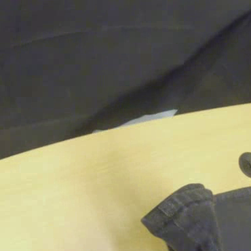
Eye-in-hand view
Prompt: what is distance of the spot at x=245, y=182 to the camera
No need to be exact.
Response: ~30 cm

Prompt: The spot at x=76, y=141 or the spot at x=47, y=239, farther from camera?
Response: the spot at x=76, y=141

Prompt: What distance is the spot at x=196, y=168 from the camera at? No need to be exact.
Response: ~32 cm

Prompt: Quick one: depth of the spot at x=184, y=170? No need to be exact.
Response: ~32 cm

